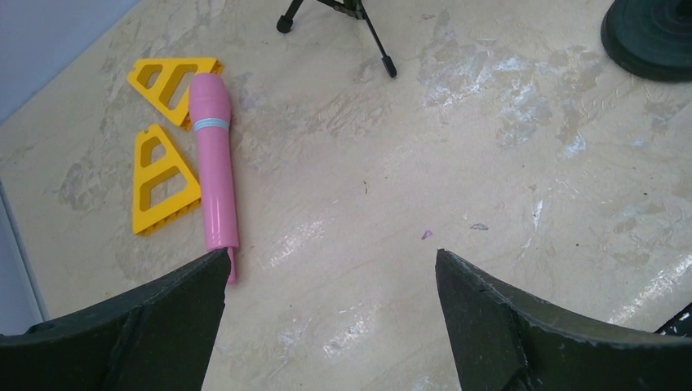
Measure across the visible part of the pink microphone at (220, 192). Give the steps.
True span ≈ 23.3 cm
Edges: (205, 73), (232, 283)
Span in pixels = √((232 − 205)² + (283 − 73)²) = 212 px
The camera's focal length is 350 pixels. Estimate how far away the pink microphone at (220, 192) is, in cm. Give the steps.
Distance = focal length × true span ÷ span in pixels = 350 × 23.3 ÷ 212 = 38.5 cm
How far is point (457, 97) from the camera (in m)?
0.350
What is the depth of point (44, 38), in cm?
51.0
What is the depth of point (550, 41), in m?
0.340
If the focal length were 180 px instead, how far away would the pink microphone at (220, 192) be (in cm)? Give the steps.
Distance = focal length × true span ÷ span in pixels = 180 × 23.3 ÷ 212 = 19.8 cm
